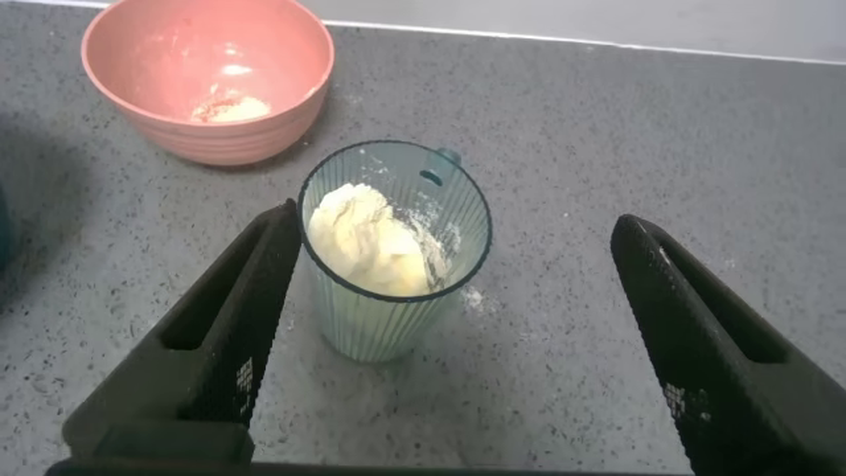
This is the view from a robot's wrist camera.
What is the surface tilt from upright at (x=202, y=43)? 35 deg
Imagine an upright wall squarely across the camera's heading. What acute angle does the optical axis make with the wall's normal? 55 deg
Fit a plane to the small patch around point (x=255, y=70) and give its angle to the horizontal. 49 deg
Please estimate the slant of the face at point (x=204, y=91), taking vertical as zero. 62 deg
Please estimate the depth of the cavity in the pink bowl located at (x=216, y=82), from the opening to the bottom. 0.065 metres
